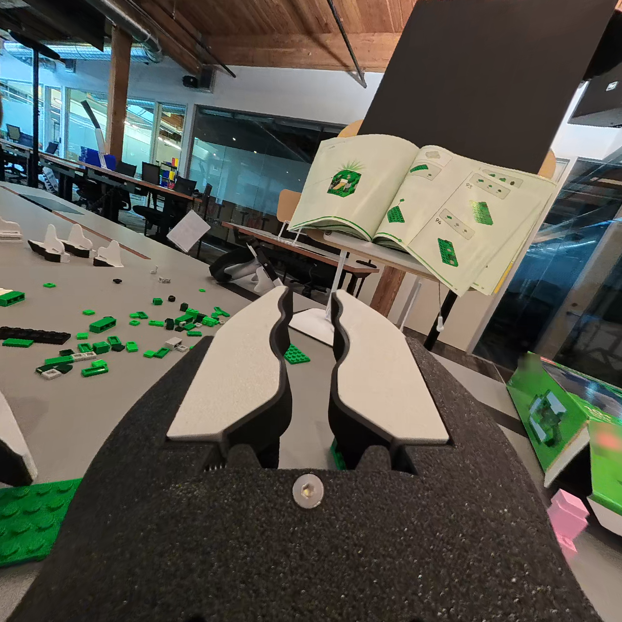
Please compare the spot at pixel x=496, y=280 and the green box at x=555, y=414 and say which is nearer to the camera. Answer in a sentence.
The closer one is the green box at x=555, y=414.
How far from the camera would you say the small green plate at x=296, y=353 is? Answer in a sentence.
The camera is 13.8 inches from the small green plate at x=296, y=353.
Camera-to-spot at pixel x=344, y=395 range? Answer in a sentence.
It's about 2.9 inches away.
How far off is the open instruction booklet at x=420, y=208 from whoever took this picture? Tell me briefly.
Somewhere near 14.5 inches.
